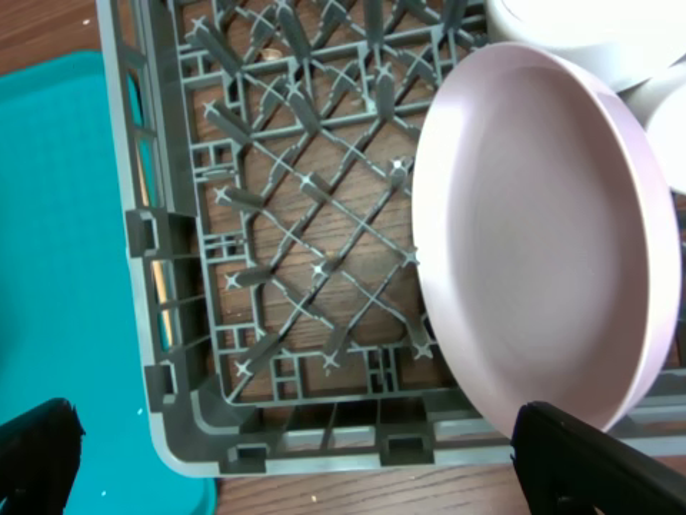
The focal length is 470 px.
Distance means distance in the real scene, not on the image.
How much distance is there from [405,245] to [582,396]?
171mm

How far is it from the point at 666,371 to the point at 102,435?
430 millimetres

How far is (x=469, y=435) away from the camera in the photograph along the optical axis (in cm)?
27.4

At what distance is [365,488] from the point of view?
362 mm

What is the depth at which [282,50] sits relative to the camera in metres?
0.35

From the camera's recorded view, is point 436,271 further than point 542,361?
Yes

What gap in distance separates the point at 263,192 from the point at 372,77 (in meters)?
0.12

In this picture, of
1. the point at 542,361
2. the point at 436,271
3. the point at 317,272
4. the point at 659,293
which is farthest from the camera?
the point at 317,272

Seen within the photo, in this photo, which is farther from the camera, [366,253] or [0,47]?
[0,47]

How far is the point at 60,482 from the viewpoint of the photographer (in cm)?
8.3

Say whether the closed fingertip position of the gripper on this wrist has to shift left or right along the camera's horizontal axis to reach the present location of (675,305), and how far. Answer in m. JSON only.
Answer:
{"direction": "right", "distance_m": 0.111}

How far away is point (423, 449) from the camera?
26.6 cm

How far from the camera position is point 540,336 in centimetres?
23.8

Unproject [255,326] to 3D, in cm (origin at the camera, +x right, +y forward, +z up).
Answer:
(-6.8, 35.2, -5.3)

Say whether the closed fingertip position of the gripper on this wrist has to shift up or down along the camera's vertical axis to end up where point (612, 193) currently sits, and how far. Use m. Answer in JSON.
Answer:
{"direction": "up", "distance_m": 0.059}

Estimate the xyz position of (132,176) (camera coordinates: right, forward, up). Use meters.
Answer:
(-0.128, 0.270, 0.049)

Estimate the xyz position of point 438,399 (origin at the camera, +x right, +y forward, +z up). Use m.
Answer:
(0.065, 0.329, -0.098)

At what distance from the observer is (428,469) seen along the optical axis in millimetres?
357

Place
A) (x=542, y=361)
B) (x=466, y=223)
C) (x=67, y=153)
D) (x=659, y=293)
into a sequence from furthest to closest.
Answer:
(x=67, y=153)
(x=466, y=223)
(x=542, y=361)
(x=659, y=293)

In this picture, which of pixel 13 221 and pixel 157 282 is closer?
pixel 157 282

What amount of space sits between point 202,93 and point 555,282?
0.28 meters

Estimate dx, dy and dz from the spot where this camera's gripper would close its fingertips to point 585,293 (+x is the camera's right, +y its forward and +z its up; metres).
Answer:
(0.113, 0.115, 0.019)

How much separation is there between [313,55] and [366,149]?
0.08 metres

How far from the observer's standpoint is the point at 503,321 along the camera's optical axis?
26.5cm

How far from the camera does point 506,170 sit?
244 mm

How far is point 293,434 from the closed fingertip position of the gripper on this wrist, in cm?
22.2

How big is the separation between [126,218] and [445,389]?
24.6 centimetres
